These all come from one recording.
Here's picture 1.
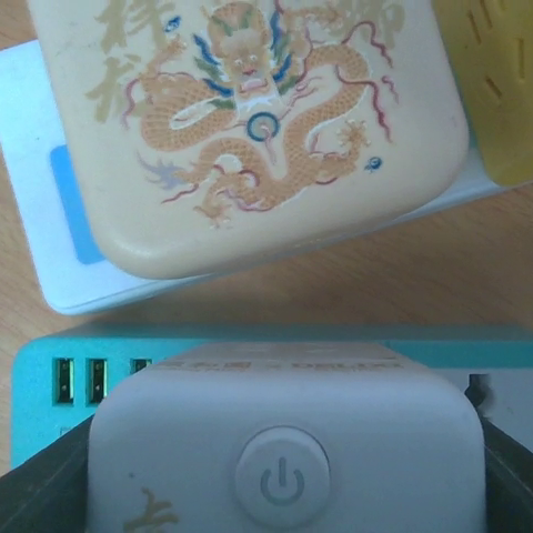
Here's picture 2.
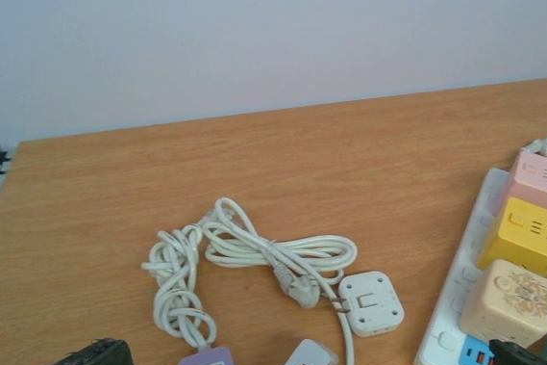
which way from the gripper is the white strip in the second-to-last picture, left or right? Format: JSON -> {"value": "left"}
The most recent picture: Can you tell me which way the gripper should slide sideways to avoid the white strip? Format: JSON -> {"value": "left"}
